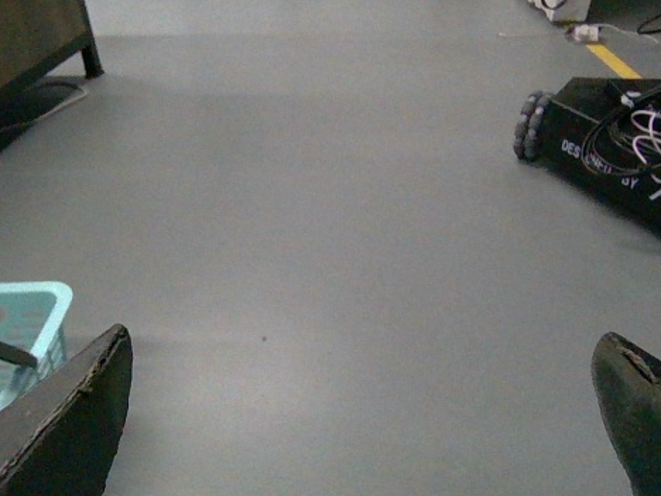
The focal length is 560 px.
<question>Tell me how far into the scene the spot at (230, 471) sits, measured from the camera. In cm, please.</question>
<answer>About 67.8 centimeters.</answer>
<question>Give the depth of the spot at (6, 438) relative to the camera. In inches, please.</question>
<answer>2.8 inches.</answer>
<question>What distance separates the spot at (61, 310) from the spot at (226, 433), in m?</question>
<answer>Close to 0.257 meters.</answer>
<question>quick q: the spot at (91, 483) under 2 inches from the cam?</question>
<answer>no</answer>
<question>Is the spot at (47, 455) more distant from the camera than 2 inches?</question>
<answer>yes</answer>
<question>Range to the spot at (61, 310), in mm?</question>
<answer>The camera is 605 millimeters from the spot at (61, 310).</answer>
